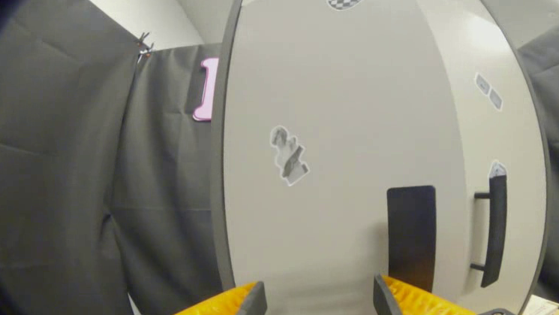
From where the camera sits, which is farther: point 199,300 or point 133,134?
point 133,134

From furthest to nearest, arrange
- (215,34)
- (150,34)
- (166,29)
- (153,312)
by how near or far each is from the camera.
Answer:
(215,34) > (166,29) > (150,34) > (153,312)

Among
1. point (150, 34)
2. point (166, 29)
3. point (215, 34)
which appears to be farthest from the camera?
point (215, 34)

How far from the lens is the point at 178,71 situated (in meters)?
0.95

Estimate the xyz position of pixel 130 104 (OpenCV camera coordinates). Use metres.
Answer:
(-0.656, -0.253, 0.872)

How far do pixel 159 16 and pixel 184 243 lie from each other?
2.08 m

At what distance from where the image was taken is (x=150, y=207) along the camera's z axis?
0.75 meters

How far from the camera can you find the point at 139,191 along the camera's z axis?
2.509 feet

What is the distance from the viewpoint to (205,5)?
78.50 inches

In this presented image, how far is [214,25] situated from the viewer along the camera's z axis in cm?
235.5

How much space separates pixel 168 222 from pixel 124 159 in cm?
32.7

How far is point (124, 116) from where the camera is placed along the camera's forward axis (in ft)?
2.79

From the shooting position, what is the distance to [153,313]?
25.76 inches

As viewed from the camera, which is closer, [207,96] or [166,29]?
[207,96]

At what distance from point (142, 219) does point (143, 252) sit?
138mm

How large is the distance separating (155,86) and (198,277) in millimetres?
873

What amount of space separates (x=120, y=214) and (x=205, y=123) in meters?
0.51

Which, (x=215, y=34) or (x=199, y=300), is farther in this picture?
(x=215, y=34)

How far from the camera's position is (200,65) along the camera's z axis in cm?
97.1

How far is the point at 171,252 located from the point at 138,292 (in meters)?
0.28

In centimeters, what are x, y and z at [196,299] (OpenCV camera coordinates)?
(-32.3, 56.9, 68.9)

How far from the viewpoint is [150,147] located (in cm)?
82.3

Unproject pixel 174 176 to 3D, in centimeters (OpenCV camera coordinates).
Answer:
(-37.8, 7.3, 79.8)
